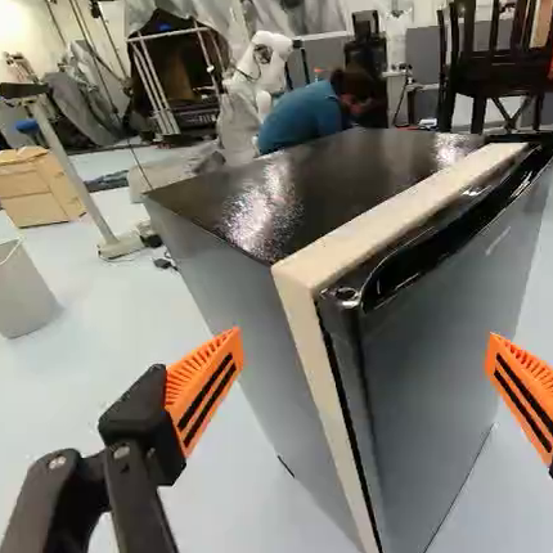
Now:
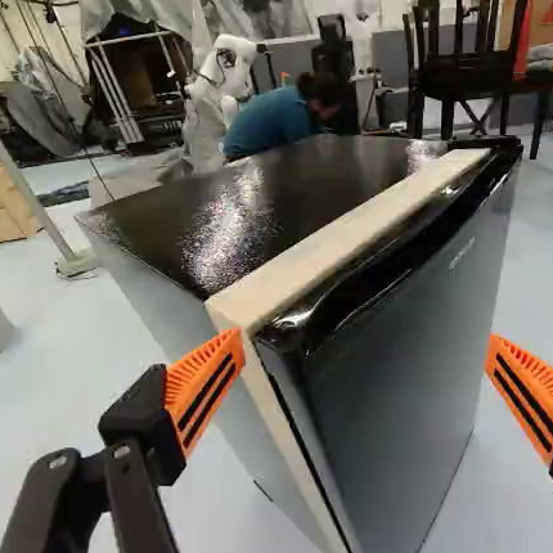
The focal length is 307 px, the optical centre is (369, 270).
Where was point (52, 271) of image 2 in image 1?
[94, 253]
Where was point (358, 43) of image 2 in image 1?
[391, 39]
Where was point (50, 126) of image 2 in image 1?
[93, 117]
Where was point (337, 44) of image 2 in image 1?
[370, 40]
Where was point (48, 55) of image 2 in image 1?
[92, 49]
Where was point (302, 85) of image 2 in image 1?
[335, 81]
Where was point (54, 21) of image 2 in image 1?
[99, 16]
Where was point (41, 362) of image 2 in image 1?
[84, 335]
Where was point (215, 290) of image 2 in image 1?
[279, 257]
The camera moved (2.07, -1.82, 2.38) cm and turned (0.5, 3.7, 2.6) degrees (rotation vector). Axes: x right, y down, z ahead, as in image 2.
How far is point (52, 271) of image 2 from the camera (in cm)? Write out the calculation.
In image 1: (94, 253)
Lens distortion: too large to triangulate
Estimated depth ≈ 187.6 cm
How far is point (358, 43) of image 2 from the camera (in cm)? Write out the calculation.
In image 1: (391, 39)
Lens distortion: small
Corrected for the turn = (391, 39) rotated by (-0.5, -3.7, -2.6) degrees = (361, 43)
Disparity in x = 361 − 358 = 3 px, too small to triangulate
Estimated depth ≈ 167.5 cm
